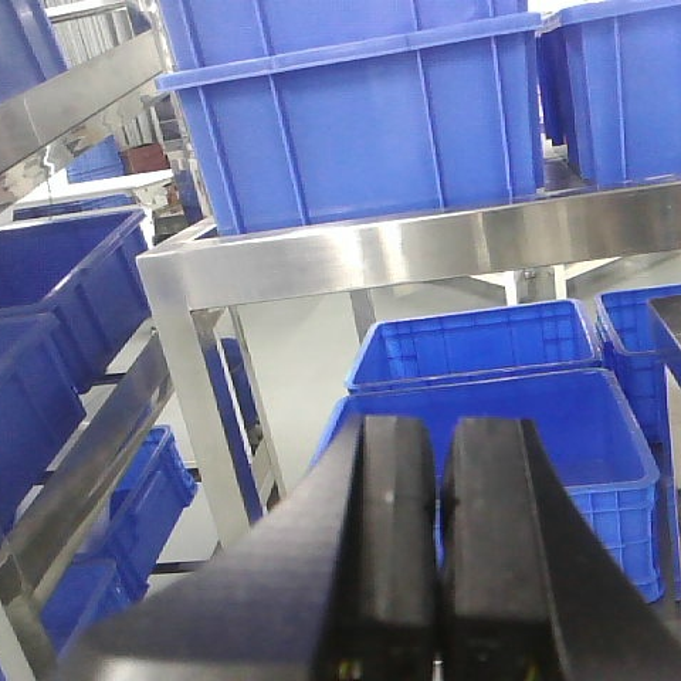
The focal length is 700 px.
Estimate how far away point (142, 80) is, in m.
1.034
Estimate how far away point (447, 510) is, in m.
0.095
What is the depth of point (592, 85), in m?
0.635
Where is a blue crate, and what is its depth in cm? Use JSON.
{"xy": [412, 121], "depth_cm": 64.2}
